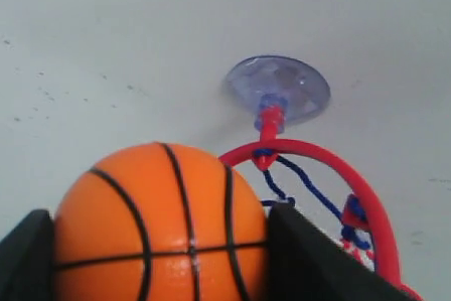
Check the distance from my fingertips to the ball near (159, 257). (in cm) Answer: 2.4 cm
